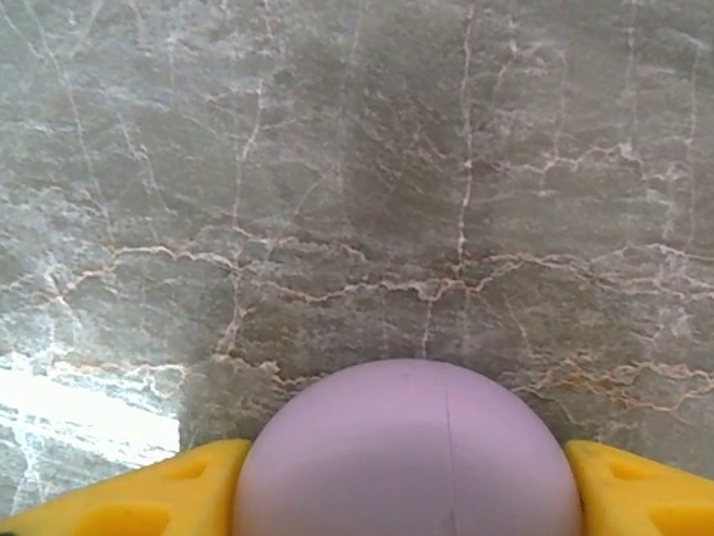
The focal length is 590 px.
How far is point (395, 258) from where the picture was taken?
0.09 meters

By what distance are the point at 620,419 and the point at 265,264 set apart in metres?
0.06

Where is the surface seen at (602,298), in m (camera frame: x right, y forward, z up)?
(0.037, 0.085, -0.005)

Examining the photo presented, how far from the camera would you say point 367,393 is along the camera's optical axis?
7.7 cm

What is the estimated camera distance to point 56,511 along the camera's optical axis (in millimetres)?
72

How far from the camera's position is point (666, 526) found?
0.222 ft

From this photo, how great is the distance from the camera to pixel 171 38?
8.0cm

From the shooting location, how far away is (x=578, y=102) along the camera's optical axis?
0.255 feet

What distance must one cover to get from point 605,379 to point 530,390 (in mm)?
12

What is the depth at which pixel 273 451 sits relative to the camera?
3.06 inches

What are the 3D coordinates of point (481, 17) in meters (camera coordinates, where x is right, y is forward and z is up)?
(0.017, 0.076, 0.034)

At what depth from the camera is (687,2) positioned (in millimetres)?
73

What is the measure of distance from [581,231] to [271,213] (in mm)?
45

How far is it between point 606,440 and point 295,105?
0.07 meters

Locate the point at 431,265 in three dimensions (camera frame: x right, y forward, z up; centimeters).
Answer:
(1.1, 8.6, 0.0)

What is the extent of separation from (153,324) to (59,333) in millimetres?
15

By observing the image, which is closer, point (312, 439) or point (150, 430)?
point (312, 439)

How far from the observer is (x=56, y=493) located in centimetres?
10.2

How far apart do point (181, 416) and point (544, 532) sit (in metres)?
0.06
